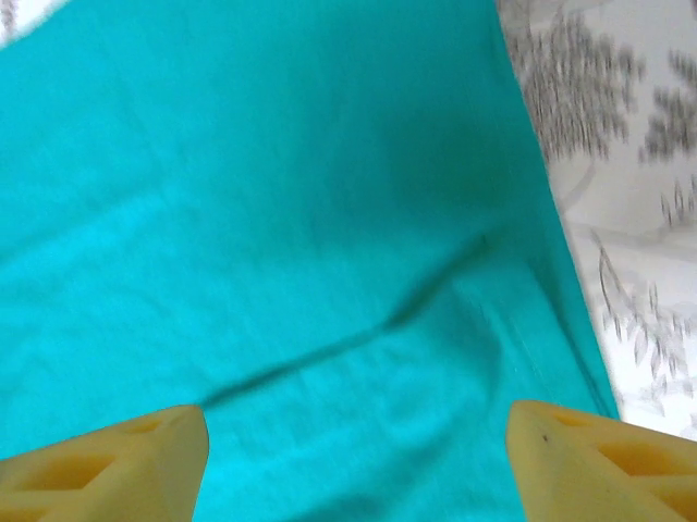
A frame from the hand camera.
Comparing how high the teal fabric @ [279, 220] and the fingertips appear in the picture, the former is higher.
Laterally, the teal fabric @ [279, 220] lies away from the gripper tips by 0.030m to the left.
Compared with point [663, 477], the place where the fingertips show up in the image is higher.
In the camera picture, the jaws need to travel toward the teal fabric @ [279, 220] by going up.
